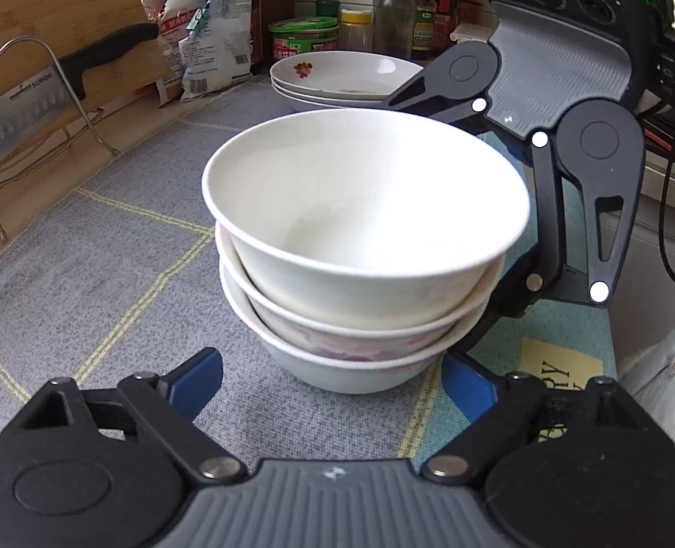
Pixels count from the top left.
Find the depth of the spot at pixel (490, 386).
107 mm
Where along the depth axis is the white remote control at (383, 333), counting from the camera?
I'd need a view that shows the white remote control, and this one doesn't.
